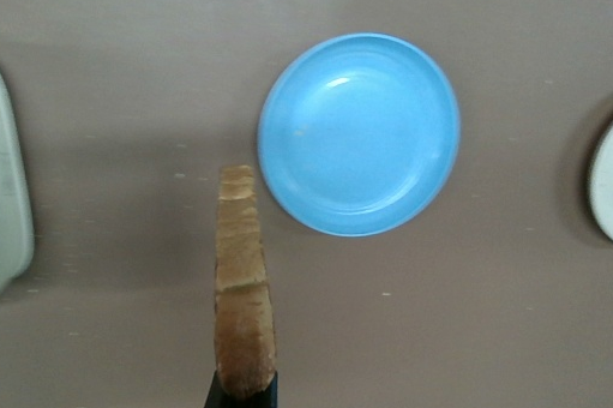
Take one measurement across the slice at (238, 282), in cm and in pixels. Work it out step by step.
Real size ≈ 1.6 cm
Endpoints: (215, 282), (268, 282)
Size in pixels = 268 − 215 = 53 px
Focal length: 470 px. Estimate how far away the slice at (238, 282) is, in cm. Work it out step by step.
Depth = focal length × real size ÷ size in pixels = 470 × 1.6 ÷ 53 = 14.2 cm
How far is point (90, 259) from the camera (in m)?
0.484
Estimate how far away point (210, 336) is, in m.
0.531
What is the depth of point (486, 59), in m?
0.467
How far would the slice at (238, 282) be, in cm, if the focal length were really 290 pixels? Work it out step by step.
Depth = focal length × real size ÷ size in pixels = 290 × 1.6 ÷ 53 = 8.8 cm
